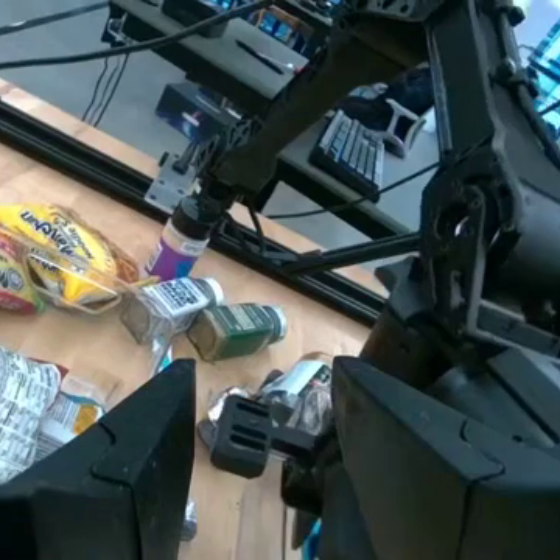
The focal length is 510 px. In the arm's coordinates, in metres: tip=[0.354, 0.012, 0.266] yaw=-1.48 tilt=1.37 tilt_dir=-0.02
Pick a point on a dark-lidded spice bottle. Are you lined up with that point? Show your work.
Dark-lidded spice bottle: at (235, 329)
Going straight down, the gripper lands: below the picture
Gap right in the picture ≈ 0.115 m
Gap up in the picture ≈ 0.320 m
Picture right, in the arm's axes = (cos(yaw), sin(yaw)) = (cos(-1.48), sin(-1.48)) = (0.091, -0.996)
Picture up, in the arm's axes = (-sin(yaw), cos(yaw)) = (0.996, 0.091)
Move = gap right * picture right + gap up * picture up = 0.115 * (0.091, -0.996) + 0.320 * (0.996, 0.091) = (0.329, -0.085) m
New position = tip + move = (0.354, 0.012) + (0.329, -0.085) = (0.683, -0.073) m
Distance to move = sqrt(0.329^2 + (-0.085)^2) = 0.340 m
Lined up (within 0.02 m)? 0.340 >= 0.02, so no
